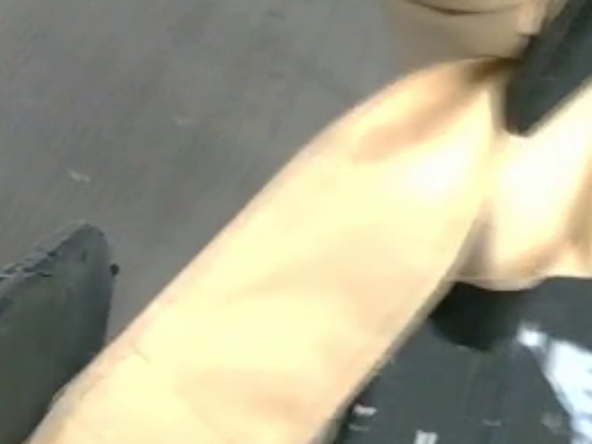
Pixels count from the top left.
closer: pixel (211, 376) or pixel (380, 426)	Pixel (211, 376).
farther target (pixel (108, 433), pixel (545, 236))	Pixel (545, 236).
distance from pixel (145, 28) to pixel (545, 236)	10 inches.
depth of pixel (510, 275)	7 inches.
